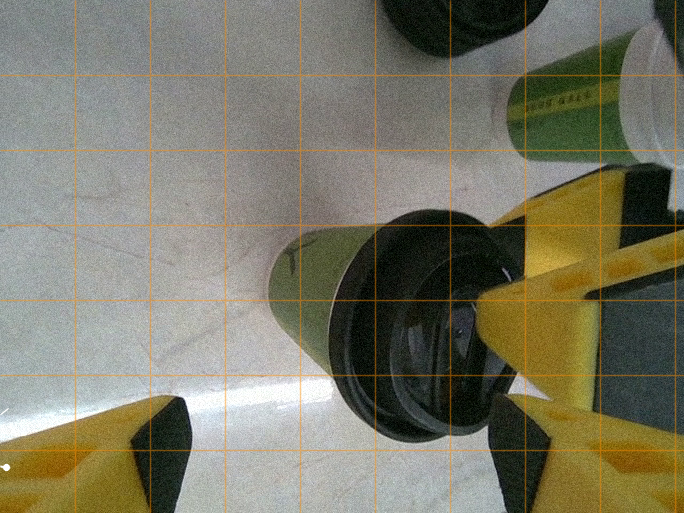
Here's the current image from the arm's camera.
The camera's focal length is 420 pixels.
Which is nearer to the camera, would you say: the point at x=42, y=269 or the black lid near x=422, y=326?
Going with the black lid near x=422, y=326.
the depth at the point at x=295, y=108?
Looks like 0.235 meters.
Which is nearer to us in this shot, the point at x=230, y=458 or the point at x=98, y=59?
The point at x=98, y=59 is closer to the camera.
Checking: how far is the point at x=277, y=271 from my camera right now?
0.227 meters, roughly.
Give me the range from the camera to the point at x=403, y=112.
Approximately 0.273 meters.
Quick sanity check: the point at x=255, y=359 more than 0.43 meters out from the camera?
No.
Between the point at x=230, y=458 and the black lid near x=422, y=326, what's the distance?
My estimate is 0.160 meters.
